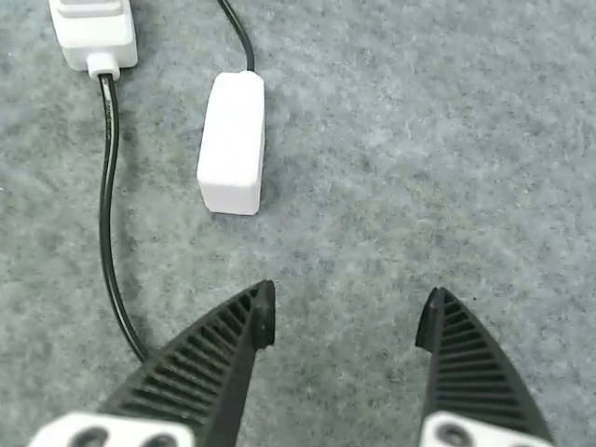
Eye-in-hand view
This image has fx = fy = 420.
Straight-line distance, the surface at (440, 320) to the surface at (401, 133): 11.8 cm.
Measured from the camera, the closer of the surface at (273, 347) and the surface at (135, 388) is the surface at (135, 388).
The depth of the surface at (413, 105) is 21.5 cm.
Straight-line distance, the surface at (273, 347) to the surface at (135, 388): 7.8 cm.
